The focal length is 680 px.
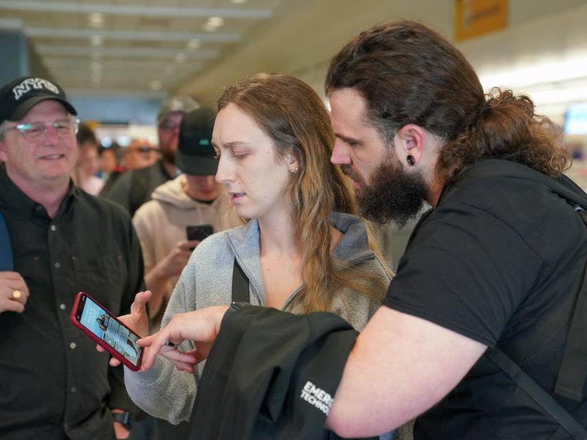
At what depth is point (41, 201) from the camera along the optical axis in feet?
8.71

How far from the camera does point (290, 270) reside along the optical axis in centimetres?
206

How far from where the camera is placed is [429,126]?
5.34 feet

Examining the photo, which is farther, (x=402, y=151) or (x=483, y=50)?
(x=483, y=50)

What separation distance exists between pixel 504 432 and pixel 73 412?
1.64m

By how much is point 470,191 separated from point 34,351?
69.5 inches

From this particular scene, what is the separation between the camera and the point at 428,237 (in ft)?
4.41

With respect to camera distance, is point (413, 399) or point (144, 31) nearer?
point (413, 399)

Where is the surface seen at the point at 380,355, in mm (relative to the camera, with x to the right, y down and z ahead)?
(165, 256, 1271)

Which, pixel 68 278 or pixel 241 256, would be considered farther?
pixel 68 278

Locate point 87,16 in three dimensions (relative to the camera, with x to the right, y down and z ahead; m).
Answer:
(-4.34, -4.31, 14.35)

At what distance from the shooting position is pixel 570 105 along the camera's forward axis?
740 centimetres

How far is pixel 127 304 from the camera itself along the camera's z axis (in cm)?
279

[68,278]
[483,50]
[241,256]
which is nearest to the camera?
[241,256]

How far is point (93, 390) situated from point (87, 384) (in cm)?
3

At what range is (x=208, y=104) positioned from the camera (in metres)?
3.53

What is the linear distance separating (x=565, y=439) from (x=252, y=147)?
3.69 ft

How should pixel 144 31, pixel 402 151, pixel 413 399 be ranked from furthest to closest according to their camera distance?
pixel 144 31 > pixel 402 151 > pixel 413 399

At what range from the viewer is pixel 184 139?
3.44 metres

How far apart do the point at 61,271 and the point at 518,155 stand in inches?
70.2

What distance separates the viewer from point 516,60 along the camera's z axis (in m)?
8.37

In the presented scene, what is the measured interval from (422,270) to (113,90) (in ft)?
99.9

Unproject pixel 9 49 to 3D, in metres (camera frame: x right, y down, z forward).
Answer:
(-5.83, -3.50, 14.02)
